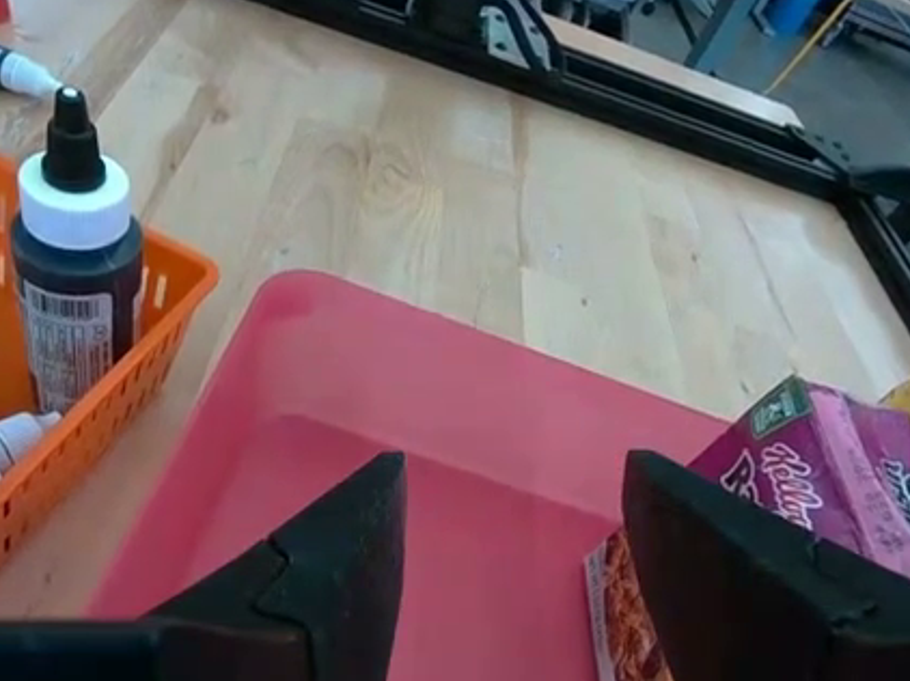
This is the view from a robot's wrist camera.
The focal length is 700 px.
Hey, is the pink plastic tray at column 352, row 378 within 39 cm of your fingertips right now? (Y/N)

Y.

